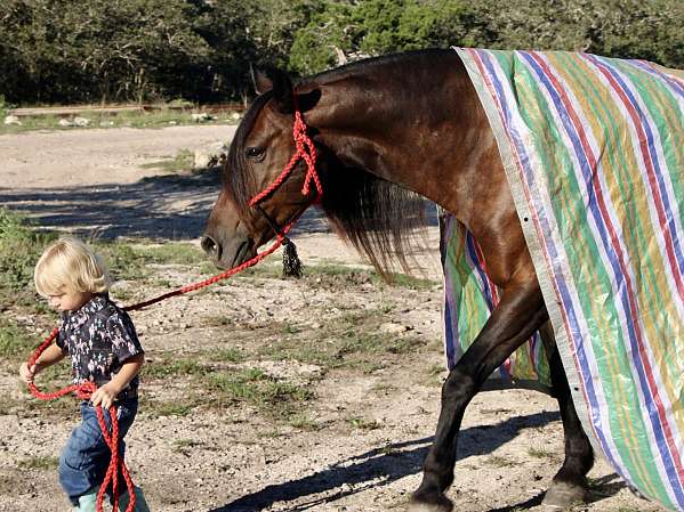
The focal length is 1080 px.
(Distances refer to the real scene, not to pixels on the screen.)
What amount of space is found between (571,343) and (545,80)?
95 centimetres

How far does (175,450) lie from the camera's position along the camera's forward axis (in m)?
4.84

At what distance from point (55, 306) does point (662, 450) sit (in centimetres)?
217

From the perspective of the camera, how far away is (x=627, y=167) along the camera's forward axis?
384 centimetres

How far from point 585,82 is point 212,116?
21.7 metres

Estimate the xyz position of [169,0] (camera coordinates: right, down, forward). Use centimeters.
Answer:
(-474, -704, 2972)

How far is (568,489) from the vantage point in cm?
432

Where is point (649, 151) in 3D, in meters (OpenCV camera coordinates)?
(1.10, -0.38, 3.88)

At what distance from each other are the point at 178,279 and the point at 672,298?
4788mm

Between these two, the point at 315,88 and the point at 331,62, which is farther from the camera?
the point at 331,62

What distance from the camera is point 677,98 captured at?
4044mm

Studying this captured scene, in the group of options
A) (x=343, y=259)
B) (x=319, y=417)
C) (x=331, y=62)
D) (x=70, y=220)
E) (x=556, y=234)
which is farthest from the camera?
(x=331, y=62)

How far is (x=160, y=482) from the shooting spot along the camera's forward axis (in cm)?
449

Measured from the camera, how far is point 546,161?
3.74 metres

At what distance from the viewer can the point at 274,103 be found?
399 centimetres

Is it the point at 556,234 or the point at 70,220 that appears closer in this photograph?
the point at 556,234

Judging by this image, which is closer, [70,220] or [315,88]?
[315,88]

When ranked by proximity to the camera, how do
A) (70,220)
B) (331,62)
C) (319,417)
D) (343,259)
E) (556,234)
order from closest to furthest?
(556,234), (319,417), (343,259), (70,220), (331,62)

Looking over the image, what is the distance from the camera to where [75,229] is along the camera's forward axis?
1064 cm

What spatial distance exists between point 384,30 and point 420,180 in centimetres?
2671

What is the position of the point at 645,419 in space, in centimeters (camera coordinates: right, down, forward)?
(107, 58, 381)

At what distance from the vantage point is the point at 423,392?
5778 millimetres

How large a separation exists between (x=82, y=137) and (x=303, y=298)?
13436 mm
